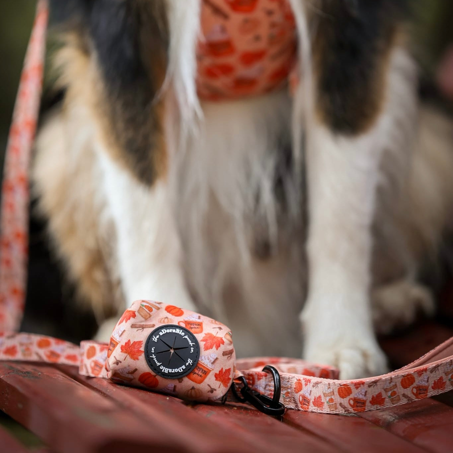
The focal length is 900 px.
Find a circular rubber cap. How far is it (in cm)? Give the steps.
Pixel: (172, 351)
Endpoints: (146, 339), (197, 363)
Size in pixels = √((197 - 146)² + (363 - 339)²) = 56 px
Real size ≈ 3.3 cm
Distance = focal length · real size / size in pixels = 900 · 3.3 / 56 = 53.0 cm
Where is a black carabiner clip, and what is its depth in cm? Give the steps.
Pixel: (261, 398)
Endpoints: (232, 385), (284, 405)
Size in pixels = √((284 - 232)² + (405 - 385)²) = 56 px
Real size ≈ 3.4 cm
Distance = focal length · real size / size in pixels = 900 · 3.4 / 56 = 54.6 cm
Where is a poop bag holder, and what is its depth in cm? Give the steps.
Pixel: (165, 352)
Endpoints: (81, 343), (234, 360)
Size in pixels = √((234 - 81)² + (360 - 343)²) = 154 px
Real size ≈ 9.1 cm
Distance = focal length · real size / size in pixels = 900 · 9.1 / 154 = 53.2 cm
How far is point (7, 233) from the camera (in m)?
0.756
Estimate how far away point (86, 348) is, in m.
0.585
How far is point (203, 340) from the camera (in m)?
0.533
